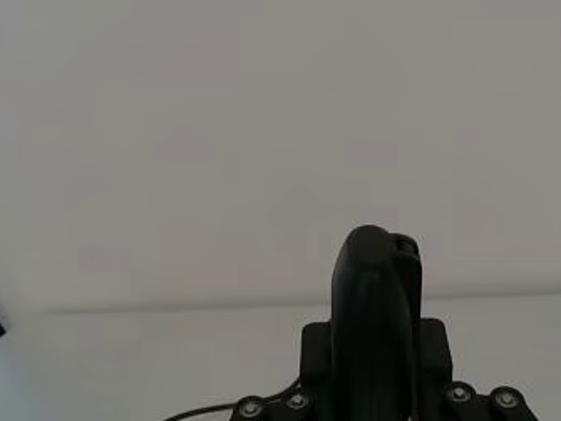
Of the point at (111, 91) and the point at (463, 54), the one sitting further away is the point at (111, 91).
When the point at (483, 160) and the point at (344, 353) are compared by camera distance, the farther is the point at (483, 160).
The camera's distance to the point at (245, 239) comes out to 66.6 cm.
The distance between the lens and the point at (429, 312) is 57.3 cm.
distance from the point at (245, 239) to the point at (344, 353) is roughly 51.6 cm
